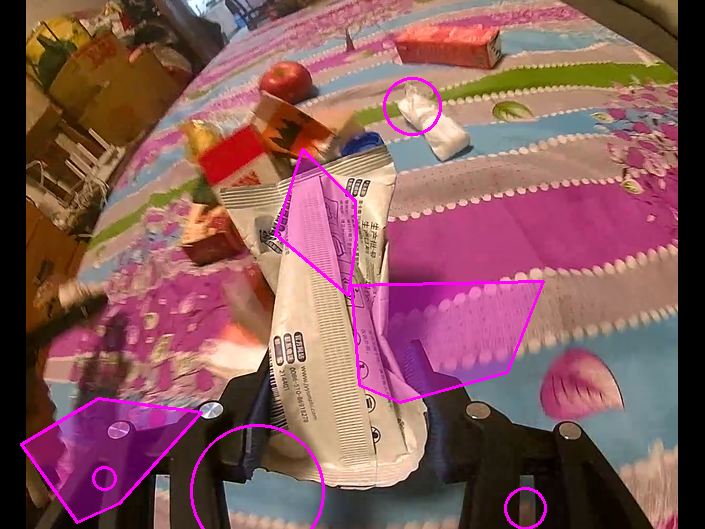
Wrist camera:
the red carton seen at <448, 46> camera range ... 31.3 cm
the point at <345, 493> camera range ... 13.1 cm
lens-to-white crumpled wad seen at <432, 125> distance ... 24.3 cm
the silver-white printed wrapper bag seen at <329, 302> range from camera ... 9.9 cm
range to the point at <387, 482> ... 7.2 cm
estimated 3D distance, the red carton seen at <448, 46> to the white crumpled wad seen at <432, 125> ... 17.3 cm
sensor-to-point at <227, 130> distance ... 45.1 cm
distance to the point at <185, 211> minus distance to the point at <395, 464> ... 28.4 cm
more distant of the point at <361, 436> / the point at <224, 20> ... the point at <224, 20>
